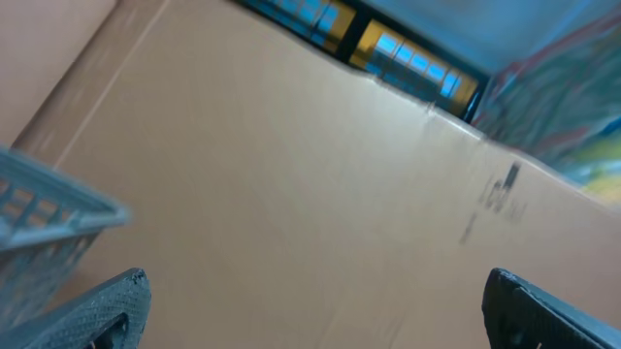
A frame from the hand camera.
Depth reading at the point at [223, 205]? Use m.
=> 0.669 metres
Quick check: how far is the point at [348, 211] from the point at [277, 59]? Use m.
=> 0.382 metres
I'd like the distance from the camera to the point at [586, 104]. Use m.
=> 1.826 metres
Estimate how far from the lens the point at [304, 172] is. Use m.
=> 0.692 metres
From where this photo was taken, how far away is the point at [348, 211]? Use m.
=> 0.689 metres
